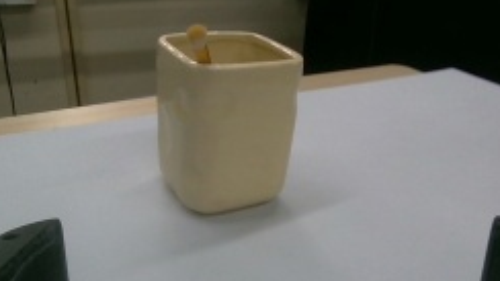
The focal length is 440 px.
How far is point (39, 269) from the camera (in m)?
0.077
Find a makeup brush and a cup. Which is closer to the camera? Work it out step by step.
Makeup brush: at (195, 31), depth ≈ 24.2 cm
Cup: at (226, 99), depth ≈ 27.0 cm
Comparison: 24.2 < 27.0
Answer: makeup brush
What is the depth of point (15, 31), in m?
1.286
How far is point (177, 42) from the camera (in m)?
0.316
